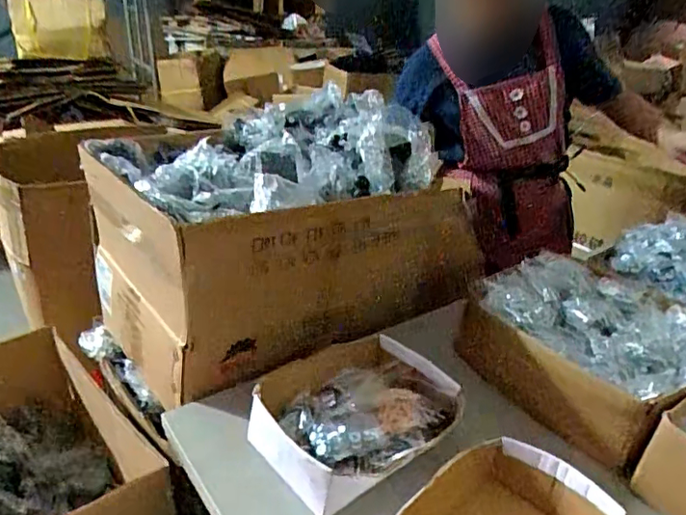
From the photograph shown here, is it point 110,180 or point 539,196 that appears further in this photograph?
point 539,196

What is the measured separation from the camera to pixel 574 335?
774mm

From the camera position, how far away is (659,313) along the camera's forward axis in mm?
806

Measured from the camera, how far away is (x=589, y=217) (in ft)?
5.963

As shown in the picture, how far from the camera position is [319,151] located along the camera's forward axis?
950mm

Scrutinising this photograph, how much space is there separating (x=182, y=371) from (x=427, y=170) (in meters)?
0.470

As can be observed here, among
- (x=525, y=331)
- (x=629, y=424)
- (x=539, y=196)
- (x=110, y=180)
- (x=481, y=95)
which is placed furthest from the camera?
(x=539, y=196)

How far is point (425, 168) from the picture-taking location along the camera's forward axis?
2.837 ft

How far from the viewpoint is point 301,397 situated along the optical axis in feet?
2.423

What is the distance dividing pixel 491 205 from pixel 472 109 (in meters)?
0.278

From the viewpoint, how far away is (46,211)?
1146 mm

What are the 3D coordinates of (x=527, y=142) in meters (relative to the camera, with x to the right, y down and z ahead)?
(0.430, -0.268, 1.272)

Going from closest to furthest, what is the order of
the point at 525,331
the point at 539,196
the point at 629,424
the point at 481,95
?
1. the point at 629,424
2. the point at 525,331
3. the point at 481,95
4. the point at 539,196

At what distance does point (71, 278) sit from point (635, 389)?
111.7cm

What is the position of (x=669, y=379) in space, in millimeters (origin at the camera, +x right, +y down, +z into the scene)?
(424, 158, 705)

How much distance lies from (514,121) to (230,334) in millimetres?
837

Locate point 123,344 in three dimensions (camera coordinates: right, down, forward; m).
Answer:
(-0.393, 0.156, 0.999)

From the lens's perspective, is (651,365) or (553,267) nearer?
(651,365)

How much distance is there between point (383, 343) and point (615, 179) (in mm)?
1309

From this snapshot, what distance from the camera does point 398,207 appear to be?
840mm

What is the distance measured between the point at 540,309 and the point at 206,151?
0.596 metres

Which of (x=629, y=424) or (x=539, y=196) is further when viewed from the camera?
(x=539, y=196)

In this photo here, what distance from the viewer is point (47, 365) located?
1.019m
